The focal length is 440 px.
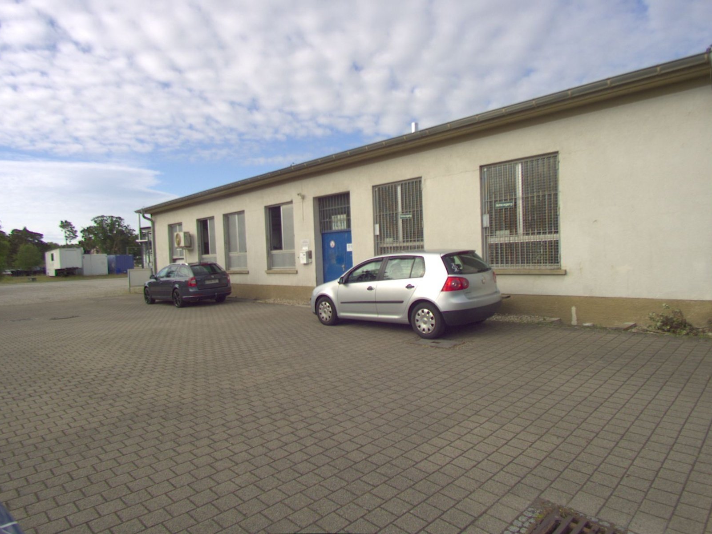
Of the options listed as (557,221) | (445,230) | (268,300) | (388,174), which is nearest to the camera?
(557,221)

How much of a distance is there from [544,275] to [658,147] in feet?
9.19

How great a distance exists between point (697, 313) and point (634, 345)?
6.57ft

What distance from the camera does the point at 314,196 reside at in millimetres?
13648

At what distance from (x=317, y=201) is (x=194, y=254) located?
831 centimetres

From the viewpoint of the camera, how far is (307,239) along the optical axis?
1396 centimetres

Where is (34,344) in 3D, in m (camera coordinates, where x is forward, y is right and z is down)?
(8.24, -6.29, 1.47)

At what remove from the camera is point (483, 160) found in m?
9.86

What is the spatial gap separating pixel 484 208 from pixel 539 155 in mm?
1489

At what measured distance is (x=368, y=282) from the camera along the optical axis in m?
8.51

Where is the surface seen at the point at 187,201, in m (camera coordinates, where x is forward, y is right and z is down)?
(18.70, -7.31, -2.76)

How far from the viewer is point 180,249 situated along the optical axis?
19.6 m

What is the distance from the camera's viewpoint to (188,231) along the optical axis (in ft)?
64.4

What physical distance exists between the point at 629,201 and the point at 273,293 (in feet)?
35.4

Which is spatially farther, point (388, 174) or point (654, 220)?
point (388, 174)

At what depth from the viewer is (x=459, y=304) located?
731 cm

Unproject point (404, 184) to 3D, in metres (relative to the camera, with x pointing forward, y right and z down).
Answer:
(11.38, 1.21, -2.05)

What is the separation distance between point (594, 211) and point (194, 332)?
808 centimetres

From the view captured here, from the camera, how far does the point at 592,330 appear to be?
24.8 feet

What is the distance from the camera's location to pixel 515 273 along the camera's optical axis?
31.2ft

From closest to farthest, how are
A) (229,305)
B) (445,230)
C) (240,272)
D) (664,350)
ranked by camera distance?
(664,350) → (445,230) → (229,305) → (240,272)

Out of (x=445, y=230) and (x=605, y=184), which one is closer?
(x=605, y=184)

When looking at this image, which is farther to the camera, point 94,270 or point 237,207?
point 94,270
